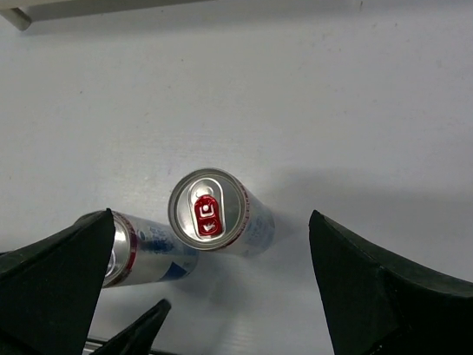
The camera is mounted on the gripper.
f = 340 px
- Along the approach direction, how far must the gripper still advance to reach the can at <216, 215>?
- 1.4 inches along the approach axis.
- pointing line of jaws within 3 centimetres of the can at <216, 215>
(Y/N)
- N
